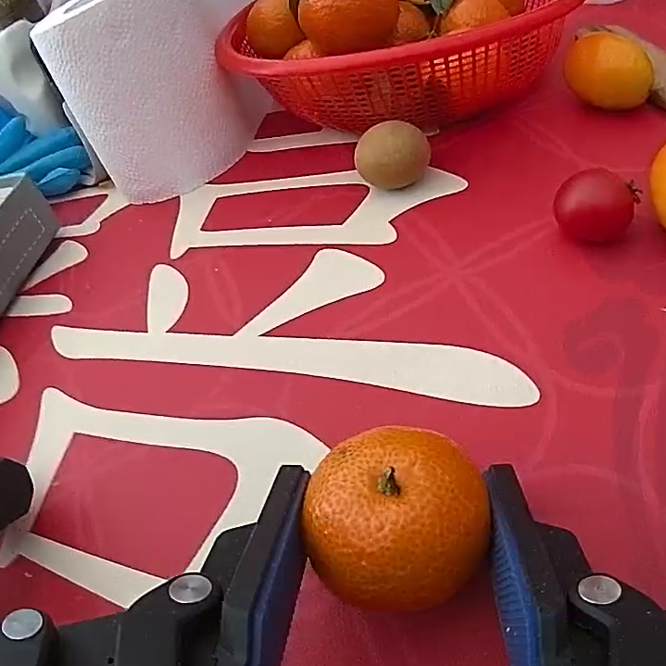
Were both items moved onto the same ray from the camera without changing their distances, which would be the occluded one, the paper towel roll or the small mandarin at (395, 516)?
The paper towel roll
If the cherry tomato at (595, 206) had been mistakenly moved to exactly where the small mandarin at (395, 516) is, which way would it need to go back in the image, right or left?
Right
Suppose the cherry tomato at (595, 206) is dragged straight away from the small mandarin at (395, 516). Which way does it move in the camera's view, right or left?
Right
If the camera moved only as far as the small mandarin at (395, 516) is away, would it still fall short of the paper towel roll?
Yes
